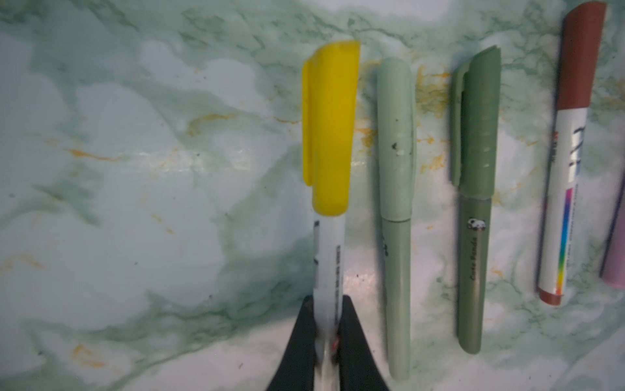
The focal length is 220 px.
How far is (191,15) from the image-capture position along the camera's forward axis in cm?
7.3

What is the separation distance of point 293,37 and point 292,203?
0.059m

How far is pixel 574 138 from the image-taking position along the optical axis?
106mm

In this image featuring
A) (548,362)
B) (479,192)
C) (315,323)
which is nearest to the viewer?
(315,323)

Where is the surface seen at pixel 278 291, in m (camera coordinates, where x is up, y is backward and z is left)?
(-0.045, -0.095, 0.021)

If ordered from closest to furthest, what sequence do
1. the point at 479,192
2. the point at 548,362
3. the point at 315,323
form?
the point at 315,323, the point at 479,192, the point at 548,362

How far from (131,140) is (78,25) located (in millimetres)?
34

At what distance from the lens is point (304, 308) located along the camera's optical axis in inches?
3.23

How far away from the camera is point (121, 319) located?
0.084 m

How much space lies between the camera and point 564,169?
110mm

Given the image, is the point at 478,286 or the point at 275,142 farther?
the point at 478,286

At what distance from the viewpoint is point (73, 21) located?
0.067 metres

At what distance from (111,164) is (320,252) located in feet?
0.253

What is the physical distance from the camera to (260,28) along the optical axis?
0.257 ft

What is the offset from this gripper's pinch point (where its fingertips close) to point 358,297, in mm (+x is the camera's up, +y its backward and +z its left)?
(-1, -10, -16)

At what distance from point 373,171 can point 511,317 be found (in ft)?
0.403

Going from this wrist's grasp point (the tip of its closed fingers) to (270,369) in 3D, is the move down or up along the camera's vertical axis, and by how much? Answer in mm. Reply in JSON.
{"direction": "down", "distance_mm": 30}

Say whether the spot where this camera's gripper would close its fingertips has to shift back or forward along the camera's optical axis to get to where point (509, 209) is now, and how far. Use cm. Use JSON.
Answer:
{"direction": "forward", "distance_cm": 2.2}

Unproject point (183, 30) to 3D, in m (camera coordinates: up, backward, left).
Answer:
(0.047, -0.074, 0.048)

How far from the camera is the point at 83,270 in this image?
0.078m

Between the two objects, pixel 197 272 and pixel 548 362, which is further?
pixel 548 362

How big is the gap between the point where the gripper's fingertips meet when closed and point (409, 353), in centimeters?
5.1

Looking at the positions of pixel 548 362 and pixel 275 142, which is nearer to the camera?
pixel 275 142

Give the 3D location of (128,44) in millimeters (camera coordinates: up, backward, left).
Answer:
(41, -71, 65)

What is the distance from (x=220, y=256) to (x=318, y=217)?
0.049m

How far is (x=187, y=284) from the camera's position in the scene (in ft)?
0.285

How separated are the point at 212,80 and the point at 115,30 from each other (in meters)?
0.030
